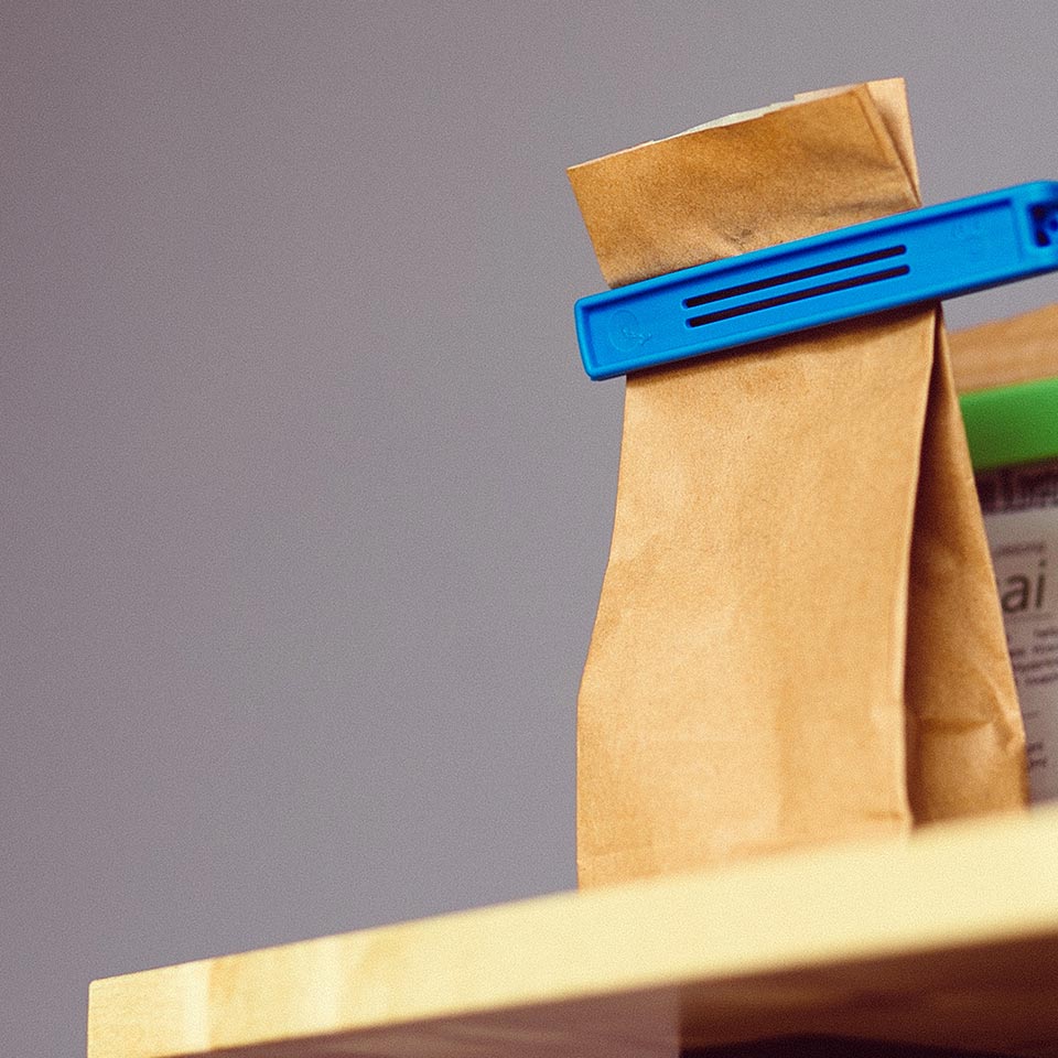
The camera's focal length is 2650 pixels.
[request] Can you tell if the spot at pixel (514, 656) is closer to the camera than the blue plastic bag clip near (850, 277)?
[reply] No.
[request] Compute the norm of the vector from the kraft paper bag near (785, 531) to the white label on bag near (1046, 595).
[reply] 105 mm.
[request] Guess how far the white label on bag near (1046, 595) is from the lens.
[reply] 666 mm.
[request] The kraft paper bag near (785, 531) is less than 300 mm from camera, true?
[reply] No.
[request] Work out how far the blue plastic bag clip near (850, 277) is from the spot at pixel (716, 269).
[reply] 36 mm.
